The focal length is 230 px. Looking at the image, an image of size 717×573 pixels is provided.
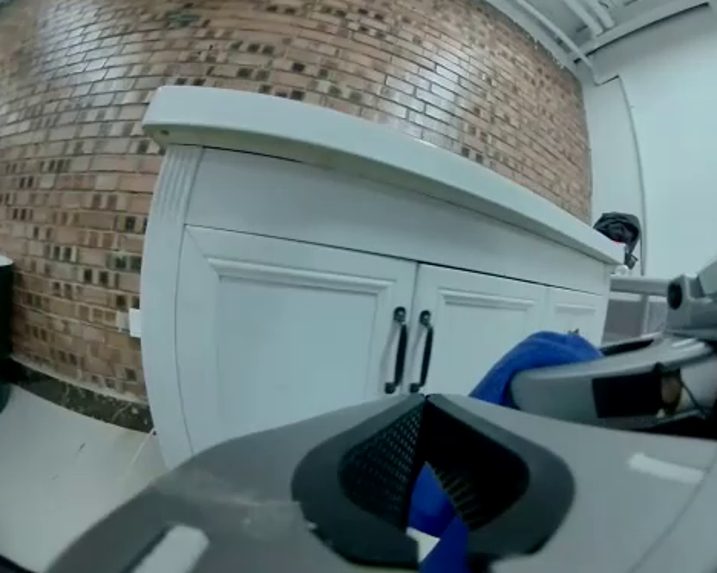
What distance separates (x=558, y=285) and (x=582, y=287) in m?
0.116

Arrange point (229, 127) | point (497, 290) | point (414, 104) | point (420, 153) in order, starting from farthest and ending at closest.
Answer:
point (414, 104) > point (497, 290) > point (420, 153) > point (229, 127)

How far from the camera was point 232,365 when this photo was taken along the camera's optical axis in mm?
267

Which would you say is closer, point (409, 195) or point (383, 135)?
point (383, 135)

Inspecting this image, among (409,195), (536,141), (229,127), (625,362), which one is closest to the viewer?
(625,362)

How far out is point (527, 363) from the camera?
0.354ft

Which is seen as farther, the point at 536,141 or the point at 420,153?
the point at 536,141

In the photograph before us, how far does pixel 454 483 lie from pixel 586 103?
2305mm

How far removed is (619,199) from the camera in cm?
78.6

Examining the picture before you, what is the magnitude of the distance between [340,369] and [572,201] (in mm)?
1544

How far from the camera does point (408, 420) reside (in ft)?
0.296

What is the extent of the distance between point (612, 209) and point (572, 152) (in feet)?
1.488

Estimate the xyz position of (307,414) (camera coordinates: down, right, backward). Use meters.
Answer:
(0.166, -0.072, -0.290)

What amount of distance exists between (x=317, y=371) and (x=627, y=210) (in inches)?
69.51

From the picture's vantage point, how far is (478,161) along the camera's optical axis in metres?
0.799

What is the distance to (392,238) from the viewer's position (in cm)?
28.7

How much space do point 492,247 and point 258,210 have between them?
331 mm

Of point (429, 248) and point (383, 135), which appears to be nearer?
point (383, 135)

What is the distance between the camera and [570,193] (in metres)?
0.931

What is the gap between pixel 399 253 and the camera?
11.43 inches

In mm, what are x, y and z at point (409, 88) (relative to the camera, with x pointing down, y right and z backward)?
(-770, 157, -709)

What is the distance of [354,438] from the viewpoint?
70 mm

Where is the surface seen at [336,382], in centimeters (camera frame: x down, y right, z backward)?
(12.4, -3.2, -29.5)
